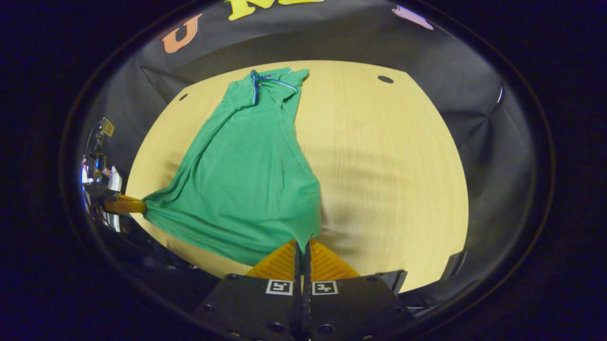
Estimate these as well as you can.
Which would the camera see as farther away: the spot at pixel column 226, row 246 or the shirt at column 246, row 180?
I think the shirt at column 246, row 180.
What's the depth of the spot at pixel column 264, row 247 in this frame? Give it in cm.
18.8 centimeters or so.
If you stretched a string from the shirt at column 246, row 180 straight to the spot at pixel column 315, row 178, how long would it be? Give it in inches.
Best guess: 4.5 inches.
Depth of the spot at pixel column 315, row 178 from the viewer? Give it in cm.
Approximately 23.2 centimeters.
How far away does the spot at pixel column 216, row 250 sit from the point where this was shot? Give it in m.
The camera is 0.187 meters from the spot at pixel column 216, row 250.
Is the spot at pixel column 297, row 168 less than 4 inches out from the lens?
no
